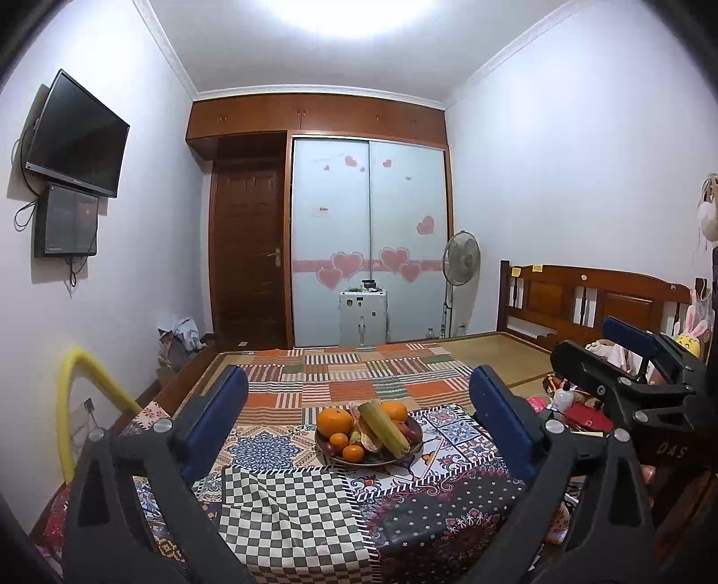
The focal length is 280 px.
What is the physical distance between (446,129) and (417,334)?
6.962ft

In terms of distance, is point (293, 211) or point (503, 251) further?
point (293, 211)

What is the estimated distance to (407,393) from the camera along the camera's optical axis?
102.9 centimetres

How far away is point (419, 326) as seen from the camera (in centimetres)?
255.5

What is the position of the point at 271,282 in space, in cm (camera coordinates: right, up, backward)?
(-93.2, 7.9, -282.4)

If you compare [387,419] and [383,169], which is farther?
[383,169]

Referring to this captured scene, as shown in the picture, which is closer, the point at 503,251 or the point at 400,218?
the point at 503,251

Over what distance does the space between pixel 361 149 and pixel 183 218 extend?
70.50 inches

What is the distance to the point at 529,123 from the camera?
133.4cm

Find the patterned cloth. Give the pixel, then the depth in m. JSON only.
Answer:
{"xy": [287, 508], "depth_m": 0.288}

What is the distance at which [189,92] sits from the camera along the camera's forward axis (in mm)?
1695

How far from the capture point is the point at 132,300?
130.3 cm

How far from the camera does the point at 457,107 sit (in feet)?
7.07

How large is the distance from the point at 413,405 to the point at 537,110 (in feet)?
6.18

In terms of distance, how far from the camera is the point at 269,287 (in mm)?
2823

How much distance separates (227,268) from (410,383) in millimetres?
2382

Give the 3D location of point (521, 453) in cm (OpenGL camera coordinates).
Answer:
(5.5, -5.5, -6.9)

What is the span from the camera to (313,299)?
2.38 m
